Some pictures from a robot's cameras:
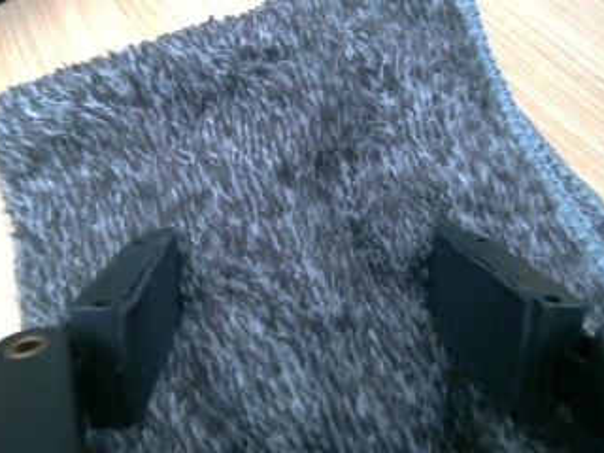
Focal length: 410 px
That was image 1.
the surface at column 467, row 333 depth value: 82 mm
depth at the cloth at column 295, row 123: 110 mm
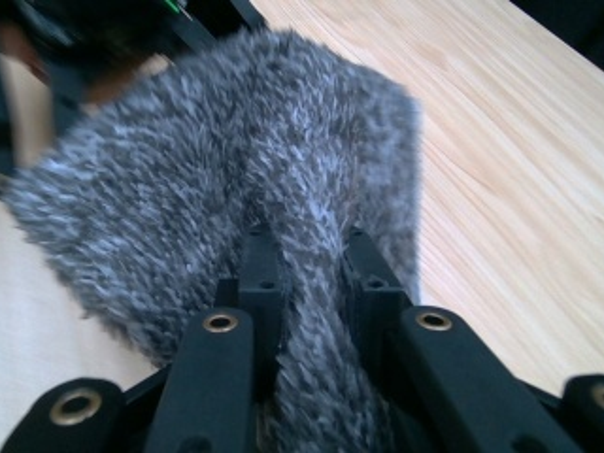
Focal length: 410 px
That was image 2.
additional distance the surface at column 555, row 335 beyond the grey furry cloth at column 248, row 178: 128 mm
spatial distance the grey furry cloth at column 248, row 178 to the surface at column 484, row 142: 271 mm
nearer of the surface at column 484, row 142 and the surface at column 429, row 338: the surface at column 429, row 338
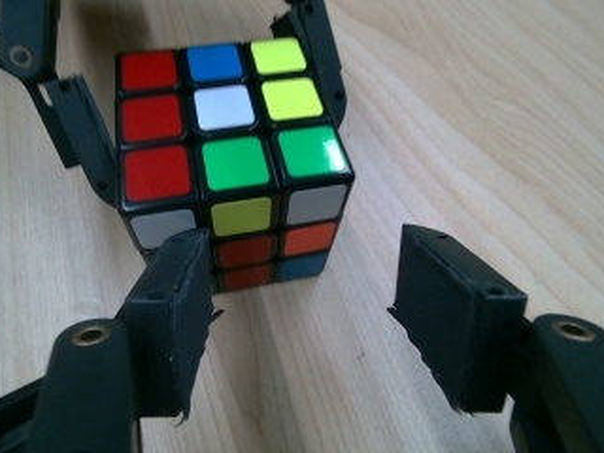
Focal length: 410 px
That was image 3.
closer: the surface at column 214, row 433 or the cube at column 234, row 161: the cube at column 234, row 161
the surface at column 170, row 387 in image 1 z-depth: 82 mm
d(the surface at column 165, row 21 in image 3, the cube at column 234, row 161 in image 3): 168 mm
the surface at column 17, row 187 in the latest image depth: 151 mm
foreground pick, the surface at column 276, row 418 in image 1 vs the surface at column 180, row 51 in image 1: the surface at column 276, row 418 in image 1
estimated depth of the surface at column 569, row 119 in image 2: 371 mm
